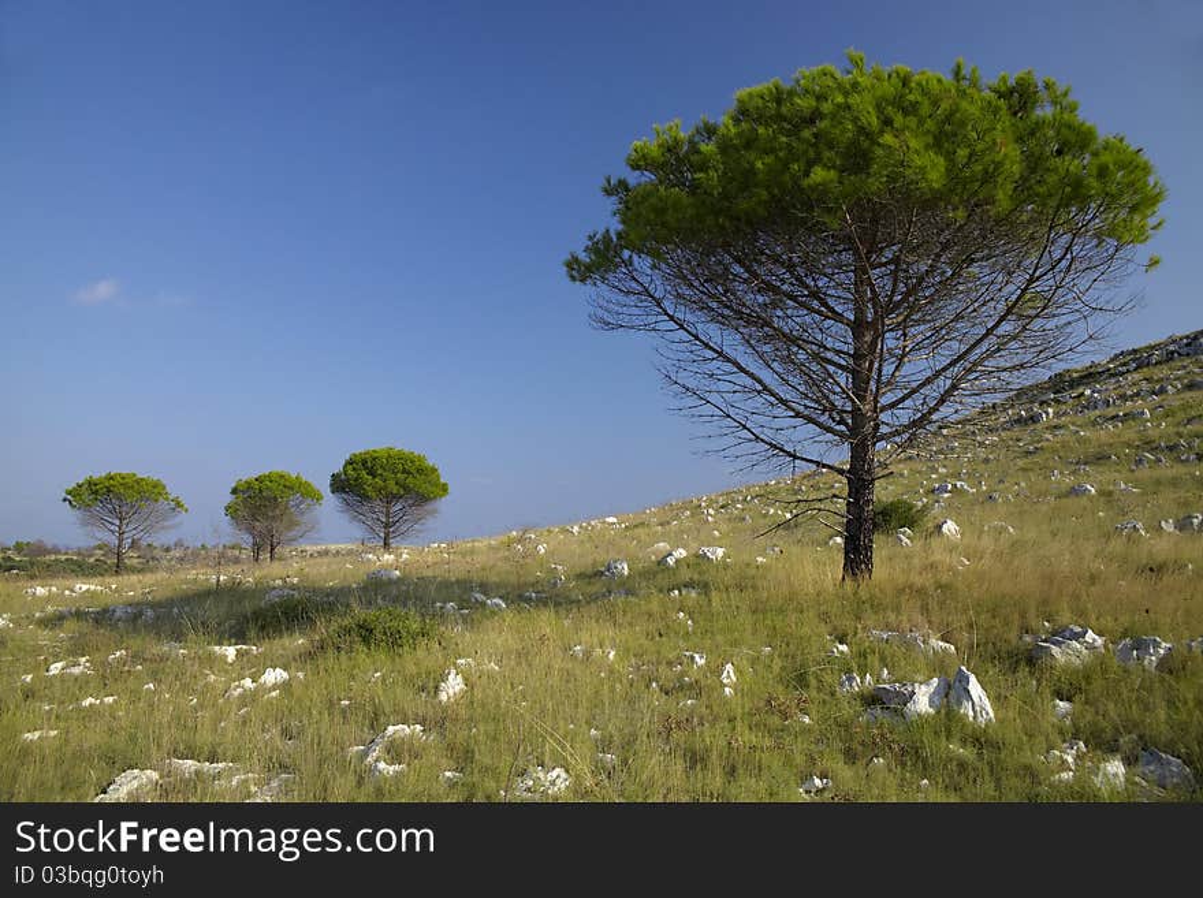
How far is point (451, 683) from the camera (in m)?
5.410
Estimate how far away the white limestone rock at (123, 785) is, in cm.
370.3
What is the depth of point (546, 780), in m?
3.707
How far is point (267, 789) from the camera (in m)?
3.703
